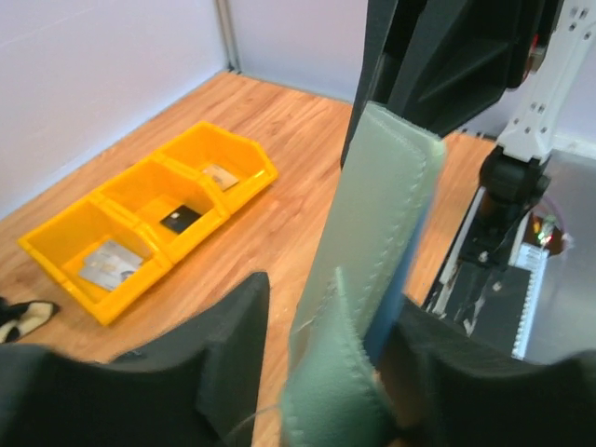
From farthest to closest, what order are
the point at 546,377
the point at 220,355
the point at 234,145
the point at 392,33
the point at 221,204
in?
the point at 234,145 → the point at 221,204 → the point at 392,33 → the point at 220,355 → the point at 546,377

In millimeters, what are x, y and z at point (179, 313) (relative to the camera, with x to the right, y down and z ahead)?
(-165, 125, 567)

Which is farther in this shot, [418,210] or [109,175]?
[109,175]

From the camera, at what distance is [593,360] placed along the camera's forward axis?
3.2 centimetres

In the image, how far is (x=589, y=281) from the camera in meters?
0.548

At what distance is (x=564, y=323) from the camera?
508 millimetres

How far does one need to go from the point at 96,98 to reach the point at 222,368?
0.892 meters

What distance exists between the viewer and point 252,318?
0.104 metres

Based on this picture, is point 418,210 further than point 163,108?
No

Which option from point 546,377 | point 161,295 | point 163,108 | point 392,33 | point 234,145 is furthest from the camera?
point 163,108

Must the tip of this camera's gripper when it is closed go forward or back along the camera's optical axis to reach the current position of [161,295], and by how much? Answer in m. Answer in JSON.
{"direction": "forward", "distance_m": 0.441}

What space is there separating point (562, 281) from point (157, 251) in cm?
57.9

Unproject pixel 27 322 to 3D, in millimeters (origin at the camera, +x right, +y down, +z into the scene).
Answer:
(-368, 135, 559)

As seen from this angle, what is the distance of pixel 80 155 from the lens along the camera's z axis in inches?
32.80

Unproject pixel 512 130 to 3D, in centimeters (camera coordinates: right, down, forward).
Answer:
(28.1, -12.1, 51.1)

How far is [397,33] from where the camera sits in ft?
0.472

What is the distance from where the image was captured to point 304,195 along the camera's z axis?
0.716 meters

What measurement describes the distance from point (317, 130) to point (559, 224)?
0.484m

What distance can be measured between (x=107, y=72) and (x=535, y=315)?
881 mm

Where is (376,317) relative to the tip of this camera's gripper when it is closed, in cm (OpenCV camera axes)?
(1.2, 0.2, -5.4)

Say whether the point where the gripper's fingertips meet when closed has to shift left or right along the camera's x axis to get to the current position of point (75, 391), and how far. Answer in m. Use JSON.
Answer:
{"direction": "left", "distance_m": 0.026}

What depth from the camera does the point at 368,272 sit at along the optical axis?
0.319 feet

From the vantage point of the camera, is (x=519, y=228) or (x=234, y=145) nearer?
(x=519, y=228)

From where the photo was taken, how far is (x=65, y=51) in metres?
0.750

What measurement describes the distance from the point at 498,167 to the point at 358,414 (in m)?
0.534

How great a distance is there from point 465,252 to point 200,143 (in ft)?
1.653

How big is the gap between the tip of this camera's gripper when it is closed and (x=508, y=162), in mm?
479
